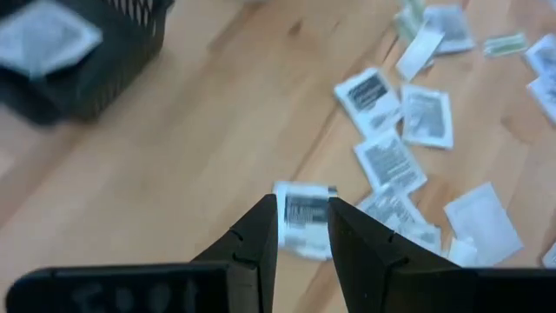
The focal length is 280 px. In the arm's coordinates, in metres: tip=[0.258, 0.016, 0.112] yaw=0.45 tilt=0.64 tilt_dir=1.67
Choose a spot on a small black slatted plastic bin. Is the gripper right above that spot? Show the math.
Small black slatted plastic bin: at (80, 100)
Where the gripper would land: (258, 219)
Offset right in the image ≈ -0.112 m
Offset up in the image ≈ 0.063 m
Image right, in the arm's axes = (cos(yaw), sin(yaw)) = (cos(0.45), sin(0.45)) = (0.900, 0.435)
Image up, in the arm's axes = (-sin(yaw), cos(yaw)) = (-0.435, 0.900)
Move = offset right × image right + offset up × image up = -0.112 × (0.900, 0.435) + 0.063 × (-0.435, 0.900) = (-0.128, 0.008) m
New position = tip + move = (0.258, 0.016) + (-0.128, 0.008) = (0.130, 0.024) m
Distance to move = √((-0.128)² + 0.008²) = 0.128 m
Lined up (within 0.02 m)? 0.128 ≥ 0.02, so no
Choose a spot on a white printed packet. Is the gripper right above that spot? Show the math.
White printed packet: at (366, 94)
Where the gripper would land: (258, 219)
Offset right in the image ≈ 0.093 m
Offset up in the image ≈ 0.108 m
Image right, in the arm's axes = (cos(yaw), sin(yaw)) = (cos(0.45), sin(0.45)) = (0.900, 0.435)
Image up, in the arm's axes = (-sin(yaw), cos(yaw)) = (-0.435, 0.900)
Move = offset right × image right + offset up × image up = 0.093 × (0.900, 0.435) + 0.108 × (-0.435, 0.900) = (0.037, 0.138) m
New position = tip + move = (0.258, 0.016) + (0.037, 0.138) = (0.295, 0.154) m
Distance to move = √(0.037² + 0.138²) = 0.143 m
Lined up (within 0.02 m)? 0.143 ≥ 0.02, so no
